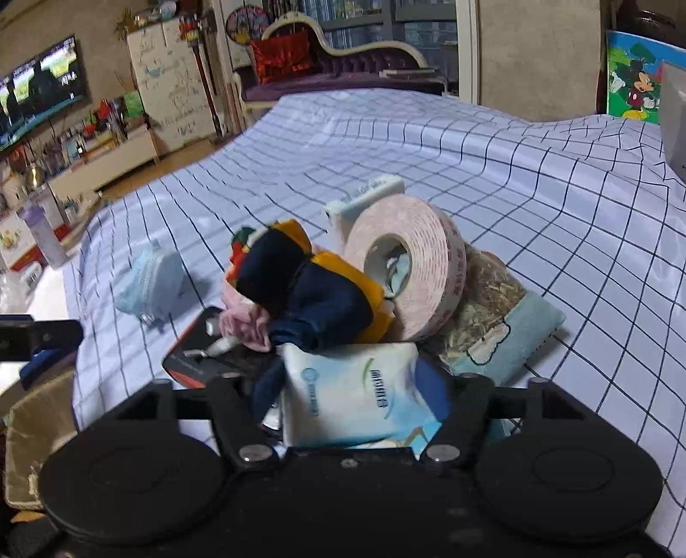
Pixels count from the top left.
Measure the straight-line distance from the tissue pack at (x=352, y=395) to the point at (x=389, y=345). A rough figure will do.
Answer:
3 cm
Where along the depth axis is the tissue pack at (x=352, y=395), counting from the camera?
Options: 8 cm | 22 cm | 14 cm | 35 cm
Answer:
14 cm
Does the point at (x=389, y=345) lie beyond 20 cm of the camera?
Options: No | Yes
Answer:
No
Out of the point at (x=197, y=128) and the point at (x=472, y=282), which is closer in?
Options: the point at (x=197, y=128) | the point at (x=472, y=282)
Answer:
the point at (x=472, y=282)
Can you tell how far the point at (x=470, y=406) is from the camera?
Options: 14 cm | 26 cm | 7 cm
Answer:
7 cm
